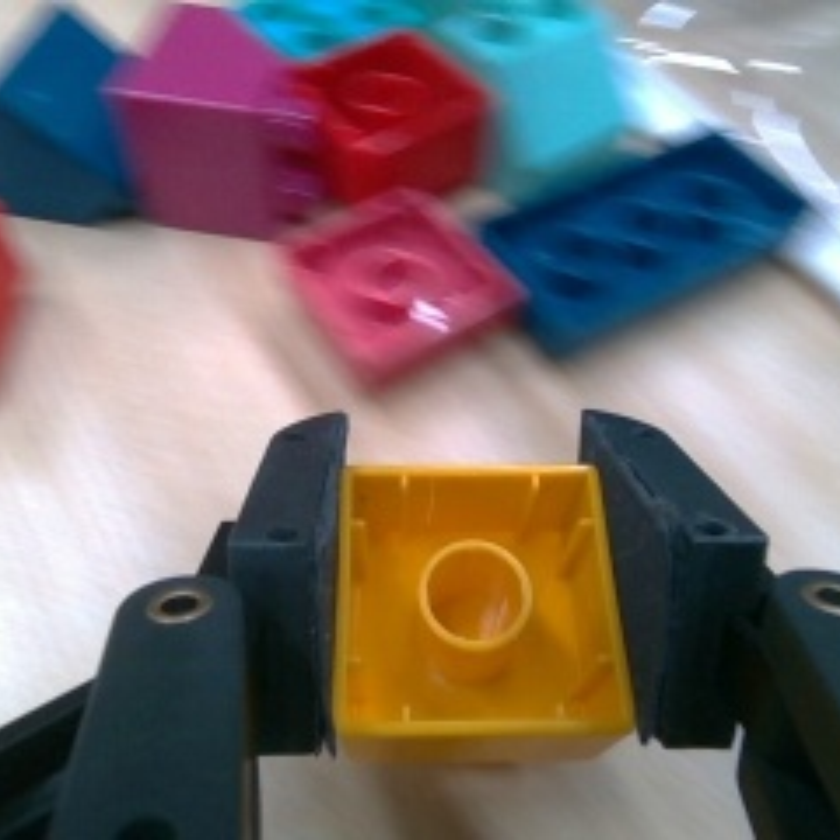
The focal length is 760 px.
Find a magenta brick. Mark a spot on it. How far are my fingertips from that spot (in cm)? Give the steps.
Where the fingertips would meet: at (461, 465), depth ≈ 11.2 cm
Magenta brick: at (218, 134), depth ≈ 13.8 cm
Ahead = object depth − fingertip depth = 13.8 − 11.2 = 2.6 cm
Right of the fingertips ≈ -4.2 cm
Down from the fingertips ≈ -5.9 cm
Straight-line distance = √(ahead² + right² + down²) = √(2.6² + (-4.2)² + (-5.9)²) = 7.7 cm
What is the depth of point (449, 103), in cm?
15.5
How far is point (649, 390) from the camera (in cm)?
14.1
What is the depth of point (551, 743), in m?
0.076
